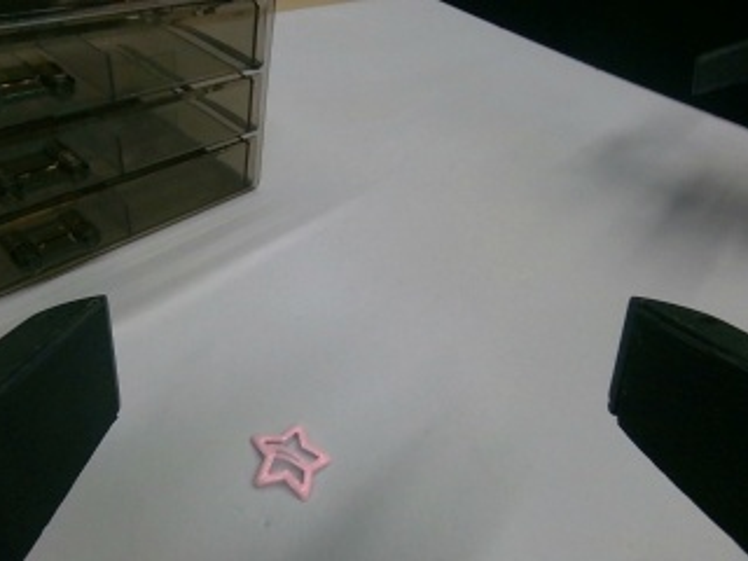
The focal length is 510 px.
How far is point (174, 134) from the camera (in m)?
0.231
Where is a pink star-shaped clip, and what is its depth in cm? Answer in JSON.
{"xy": [295, 459], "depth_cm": 18.4}
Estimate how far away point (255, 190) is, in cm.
29.6
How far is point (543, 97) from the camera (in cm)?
47.1
